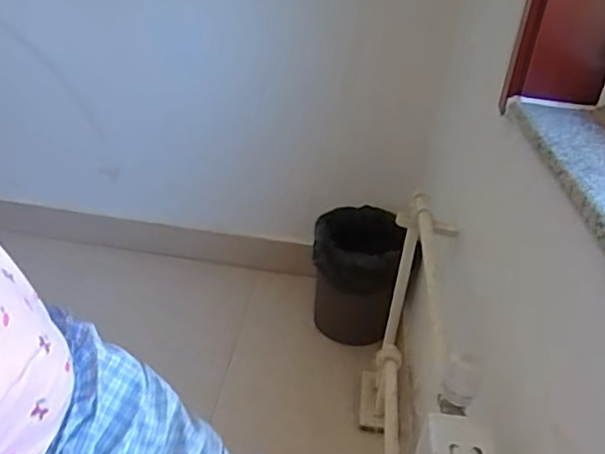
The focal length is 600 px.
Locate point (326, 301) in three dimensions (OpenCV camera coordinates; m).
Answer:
(0.054, 0.172, 1.388)

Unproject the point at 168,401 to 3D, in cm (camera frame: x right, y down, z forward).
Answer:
(-8.4, 11.0, 38.2)

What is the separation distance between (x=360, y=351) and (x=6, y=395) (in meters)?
1.14

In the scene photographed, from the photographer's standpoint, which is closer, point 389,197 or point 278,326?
point 389,197

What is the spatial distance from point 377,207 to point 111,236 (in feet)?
2.32

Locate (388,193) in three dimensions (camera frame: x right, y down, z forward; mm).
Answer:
(188, -72, 1322)

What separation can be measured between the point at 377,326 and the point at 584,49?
67.6cm

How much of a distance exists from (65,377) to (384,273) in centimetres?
98.3

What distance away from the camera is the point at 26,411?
0.943 ft

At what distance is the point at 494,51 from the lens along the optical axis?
3.864 ft

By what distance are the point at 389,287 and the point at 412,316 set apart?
0.07m

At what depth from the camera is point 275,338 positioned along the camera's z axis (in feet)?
4.75

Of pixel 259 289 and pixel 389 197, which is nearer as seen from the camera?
pixel 389 197

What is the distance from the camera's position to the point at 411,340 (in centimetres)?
120.8

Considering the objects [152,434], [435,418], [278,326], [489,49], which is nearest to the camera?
[152,434]

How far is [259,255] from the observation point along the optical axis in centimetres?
156.2

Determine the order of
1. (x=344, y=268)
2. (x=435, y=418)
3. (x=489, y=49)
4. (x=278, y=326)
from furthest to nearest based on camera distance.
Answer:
(x=278, y=326) → (x=344, y=268) → (x=489, y=49) → (x=435, y=418)

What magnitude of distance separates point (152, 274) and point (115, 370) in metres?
1.24

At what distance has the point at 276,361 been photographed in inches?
55.34

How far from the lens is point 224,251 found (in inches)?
62.24

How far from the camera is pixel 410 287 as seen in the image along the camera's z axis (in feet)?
3.93

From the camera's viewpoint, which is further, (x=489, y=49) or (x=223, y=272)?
(x=223, y=272)

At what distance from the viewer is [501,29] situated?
3.856ft
